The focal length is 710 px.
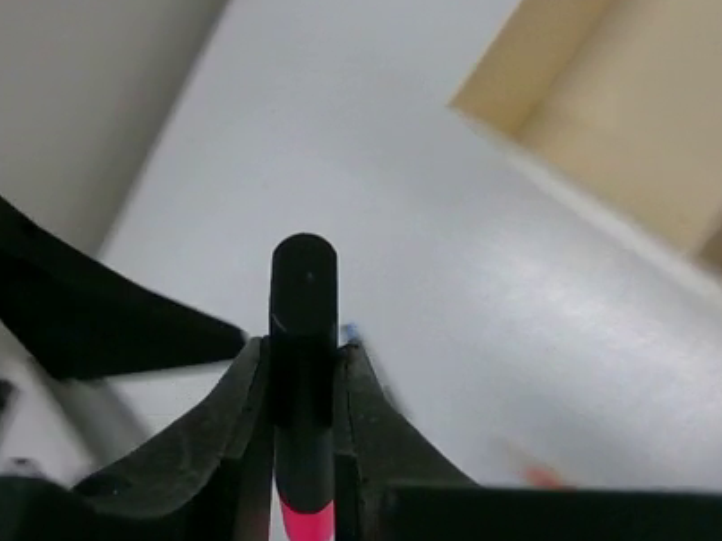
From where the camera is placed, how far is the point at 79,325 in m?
0.228

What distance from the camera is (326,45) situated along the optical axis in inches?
23.64

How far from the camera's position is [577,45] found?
46.1cm

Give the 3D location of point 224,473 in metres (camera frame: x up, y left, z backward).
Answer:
(-0.023, 0.016, -0.080)

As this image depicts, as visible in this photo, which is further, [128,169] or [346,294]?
[128,169]

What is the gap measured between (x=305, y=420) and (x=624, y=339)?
311mm

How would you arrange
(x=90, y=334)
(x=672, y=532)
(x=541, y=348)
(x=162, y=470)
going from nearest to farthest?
(x=672, y=532)
(x=162, y=470)
(x=90, y=334)
(x=541, y=348)

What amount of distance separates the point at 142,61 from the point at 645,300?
55.4 centimetres

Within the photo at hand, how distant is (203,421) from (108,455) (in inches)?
23.76

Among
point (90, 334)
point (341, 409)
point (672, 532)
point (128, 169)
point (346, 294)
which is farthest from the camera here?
point (128, 169)

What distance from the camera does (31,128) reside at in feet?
2.215

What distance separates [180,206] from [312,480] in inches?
21.51

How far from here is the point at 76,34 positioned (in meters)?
0.663

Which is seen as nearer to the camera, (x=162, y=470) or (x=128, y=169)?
(x=162, y=470)

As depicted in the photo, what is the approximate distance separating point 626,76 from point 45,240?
362mm

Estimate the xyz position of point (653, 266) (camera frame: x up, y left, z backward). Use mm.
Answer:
(3, -166, -407)

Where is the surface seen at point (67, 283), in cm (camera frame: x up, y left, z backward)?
(-0.4, 9.2, -21.6)

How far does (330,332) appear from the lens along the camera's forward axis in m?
0.130

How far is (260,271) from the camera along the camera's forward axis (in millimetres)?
583

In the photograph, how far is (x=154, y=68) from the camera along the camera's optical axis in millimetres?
733

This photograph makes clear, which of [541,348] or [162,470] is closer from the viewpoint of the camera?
[162,470]

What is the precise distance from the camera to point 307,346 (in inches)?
5.11

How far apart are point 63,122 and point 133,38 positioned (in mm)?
111
